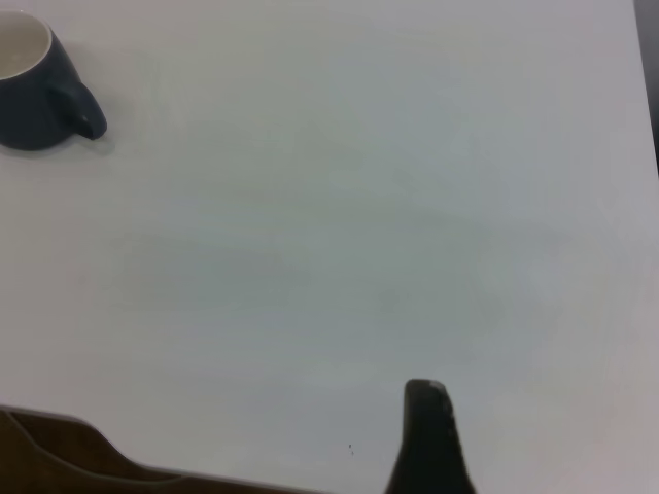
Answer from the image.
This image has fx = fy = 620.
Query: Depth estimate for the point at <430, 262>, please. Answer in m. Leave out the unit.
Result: 0.526
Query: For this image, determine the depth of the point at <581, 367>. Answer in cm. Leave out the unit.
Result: 48.9
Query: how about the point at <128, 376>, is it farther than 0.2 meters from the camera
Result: Yes
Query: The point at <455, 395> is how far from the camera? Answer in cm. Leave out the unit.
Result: 47.4
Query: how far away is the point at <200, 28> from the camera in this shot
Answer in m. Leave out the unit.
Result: 0.642
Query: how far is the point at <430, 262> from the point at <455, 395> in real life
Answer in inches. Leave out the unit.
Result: 4.4
